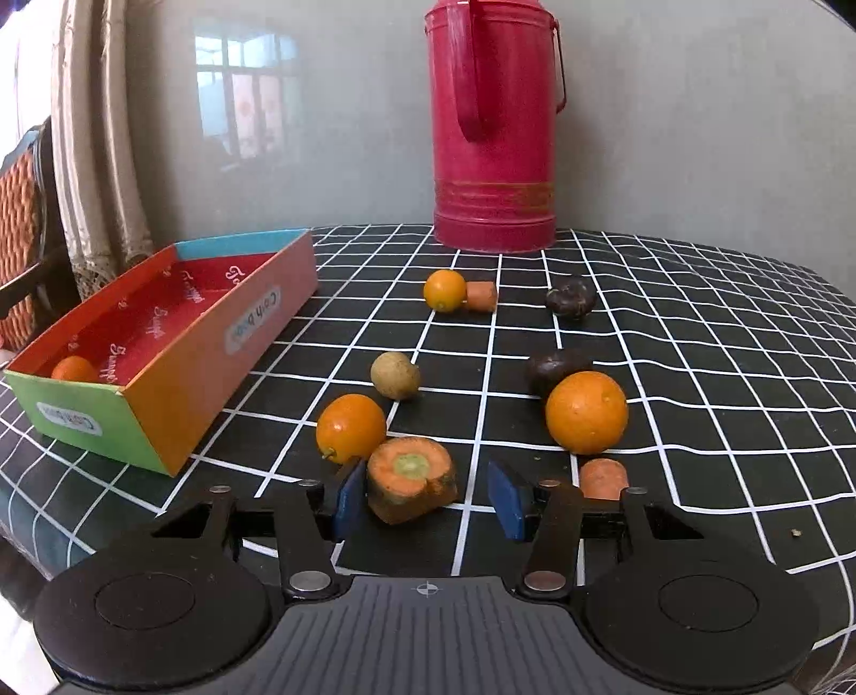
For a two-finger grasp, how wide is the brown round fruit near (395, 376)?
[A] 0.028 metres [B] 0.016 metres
A
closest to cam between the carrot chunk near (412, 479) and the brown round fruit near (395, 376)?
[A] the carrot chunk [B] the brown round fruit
A
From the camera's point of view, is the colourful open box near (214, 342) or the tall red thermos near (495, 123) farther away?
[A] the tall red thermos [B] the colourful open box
A
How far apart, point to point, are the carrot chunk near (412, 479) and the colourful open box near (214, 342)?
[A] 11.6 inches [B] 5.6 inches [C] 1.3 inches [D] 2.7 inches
B
